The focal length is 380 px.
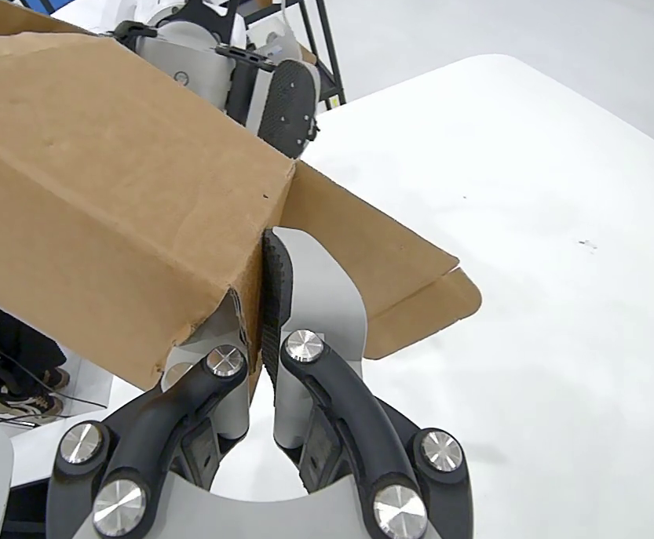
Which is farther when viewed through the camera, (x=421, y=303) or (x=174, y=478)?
(x=421, y=303)

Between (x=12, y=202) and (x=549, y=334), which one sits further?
(x=549, y=334)

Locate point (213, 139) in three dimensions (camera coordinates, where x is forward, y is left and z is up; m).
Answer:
(0.116, 0.037, 0.042)

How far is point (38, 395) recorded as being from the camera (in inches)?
36.74

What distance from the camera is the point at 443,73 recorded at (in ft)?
1.853

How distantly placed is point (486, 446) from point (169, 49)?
1.044 ft

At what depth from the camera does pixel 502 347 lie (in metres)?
0.301

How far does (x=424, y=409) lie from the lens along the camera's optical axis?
0.288 m

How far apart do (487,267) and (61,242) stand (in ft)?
1.105

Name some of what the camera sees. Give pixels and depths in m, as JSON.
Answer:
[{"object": "carton", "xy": [62, 179], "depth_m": 0.072}]

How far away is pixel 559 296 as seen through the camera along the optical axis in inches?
12.35

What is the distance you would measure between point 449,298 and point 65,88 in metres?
0.146

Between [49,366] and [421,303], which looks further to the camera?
[49,366]

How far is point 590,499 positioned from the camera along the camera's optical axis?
0.231m

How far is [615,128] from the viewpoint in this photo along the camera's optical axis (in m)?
0.407

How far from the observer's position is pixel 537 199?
14.91 inches

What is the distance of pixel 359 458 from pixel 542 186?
400 millimetres

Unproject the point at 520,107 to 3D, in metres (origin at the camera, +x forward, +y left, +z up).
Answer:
(0.471, -0.238, 0.201)
